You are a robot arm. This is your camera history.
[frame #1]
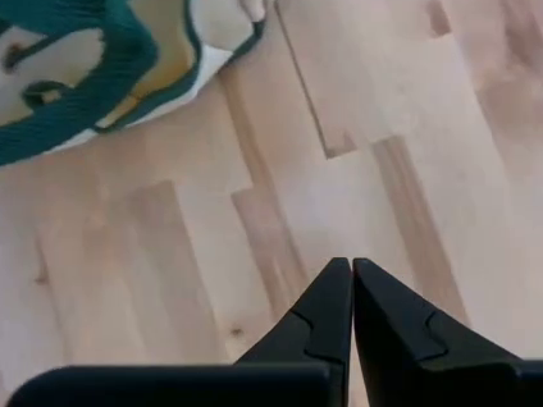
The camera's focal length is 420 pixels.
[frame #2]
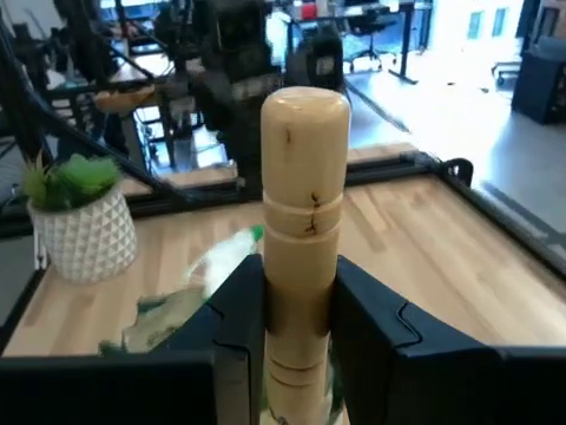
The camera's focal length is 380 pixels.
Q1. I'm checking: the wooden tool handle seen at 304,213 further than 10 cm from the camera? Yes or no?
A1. no

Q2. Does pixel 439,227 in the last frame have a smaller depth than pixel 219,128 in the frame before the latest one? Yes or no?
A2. no

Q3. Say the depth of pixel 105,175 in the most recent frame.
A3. 53.8 cm

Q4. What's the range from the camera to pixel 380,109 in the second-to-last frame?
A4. 22.6 cm

